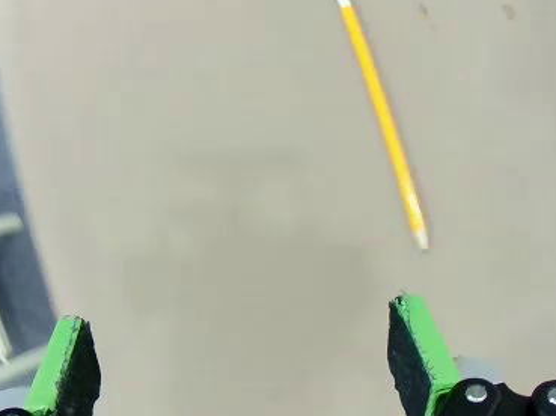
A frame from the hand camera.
Find the depth of point 374,400.
[a] 194 millimeters
[b] 107 millimeters
[c] 642 millimeters
[d] 353 millimeters
Answer: [d] 353 millimeters
What depth does the camera see point 261,255 at?
[a] 1105 millimeters
[b] 1936 millimeters
[c] 360 millimeters
[d] 631 millimeters
Answer: [c] 360 millimeters
How much distance separates the camera from point 271,250?
[a] 92 millimeters
[b] 708 millimeters
[c] 359 millimeters
[d] 182 millimeters
Answer: [c] 359 millimeters
Estimate depth: point 8,32.
[a] 186 millimeters
[b] 89 millimeters
[c] 387 millimeters
[d] 807 millimeters
Answer: [c] 387 millimeters
Give the depth of point 353,122 relative to the camera.
[a] 345 millimeters
[b] 637 millimeters
Answer: [a] 345 millimeters
Would you say point 94,166 sits under 200 millimeters away from the camera?
[a] Yes
[b] No
Answer: [b] No
